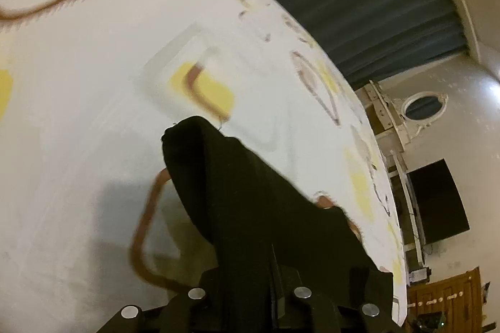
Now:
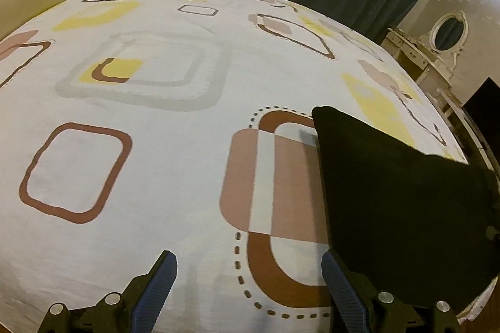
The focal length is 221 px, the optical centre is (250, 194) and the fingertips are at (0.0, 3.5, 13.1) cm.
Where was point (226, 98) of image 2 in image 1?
[300, 178]
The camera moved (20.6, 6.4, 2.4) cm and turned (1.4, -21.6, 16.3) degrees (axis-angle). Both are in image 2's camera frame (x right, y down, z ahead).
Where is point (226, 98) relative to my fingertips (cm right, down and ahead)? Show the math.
Same point in image 1: (300, 178)
Lens distortion: small
Corrected for the turn = (300, 178) rotated by (-1.4, 21.6, -16.3) degrees = (392, 152)
Shift in x = 392 - 226 = 166 px
Pixels from centre = 392 - 250 = 142 px
Depth = (focal length · move right - pixels from centre · move ahead) / shift = (221 · 20.6 - 142 · 2.4) / 166 = (4552.6 - 340.8) / 166 = 4211.8 / 166 = 25.4 cm
Right of the camera ≈ -2.9 cm
Down from the camera ≈ -11.9 cm
Offset = (right, down, depth) - fingertips = (-2.9, -11.9, 25.4) - (0.0, 3.5, 13.1) = (-2.9, -15.4, 12.3) cm
If I closed now, would that point be between the fingertips? no
